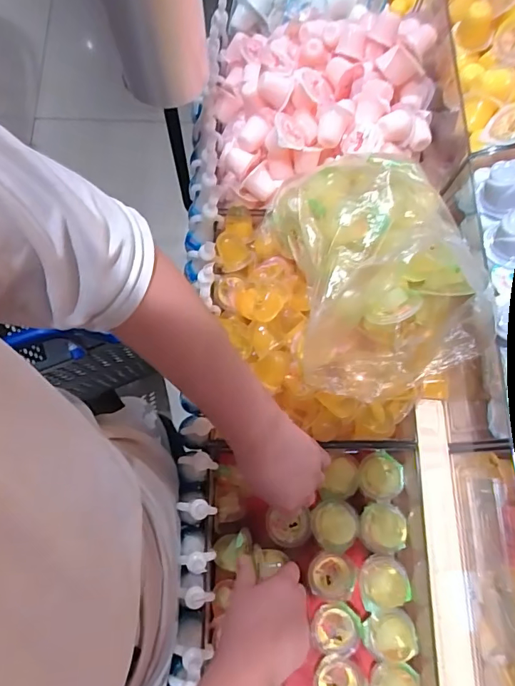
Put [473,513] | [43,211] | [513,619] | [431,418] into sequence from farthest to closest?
[431,418] → [473,513] → [513,619] → [43,211]

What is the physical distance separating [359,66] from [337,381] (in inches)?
15.86

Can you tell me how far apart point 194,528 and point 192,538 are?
29 millimetres

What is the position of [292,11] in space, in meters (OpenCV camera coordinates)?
(0.051, -0.484, 0.659)

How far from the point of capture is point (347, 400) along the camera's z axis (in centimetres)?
52.2

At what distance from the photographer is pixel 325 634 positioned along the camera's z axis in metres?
0.530

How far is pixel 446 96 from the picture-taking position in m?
0.558

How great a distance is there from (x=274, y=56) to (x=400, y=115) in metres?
0.179

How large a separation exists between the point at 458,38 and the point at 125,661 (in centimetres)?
68.6

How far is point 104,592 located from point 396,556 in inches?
15.84

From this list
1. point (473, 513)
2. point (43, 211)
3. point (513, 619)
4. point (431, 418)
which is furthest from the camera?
point (431, 418)

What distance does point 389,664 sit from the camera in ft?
1.693

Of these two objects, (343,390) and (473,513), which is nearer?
(343,390)

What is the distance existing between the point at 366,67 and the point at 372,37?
0.150 ft

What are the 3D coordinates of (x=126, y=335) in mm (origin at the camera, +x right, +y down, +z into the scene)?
(-110, -6, 379)

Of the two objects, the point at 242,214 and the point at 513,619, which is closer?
the point at 513,619

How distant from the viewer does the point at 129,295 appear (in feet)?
1.124

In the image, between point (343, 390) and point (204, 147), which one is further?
point (204, 147)

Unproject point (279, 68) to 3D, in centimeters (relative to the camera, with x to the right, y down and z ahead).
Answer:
(2.9, -35.2, 58.0)

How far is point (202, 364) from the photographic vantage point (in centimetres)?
40.1

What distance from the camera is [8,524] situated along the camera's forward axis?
0.230 m

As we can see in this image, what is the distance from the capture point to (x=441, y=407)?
551 millimetres

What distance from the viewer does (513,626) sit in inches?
16.32
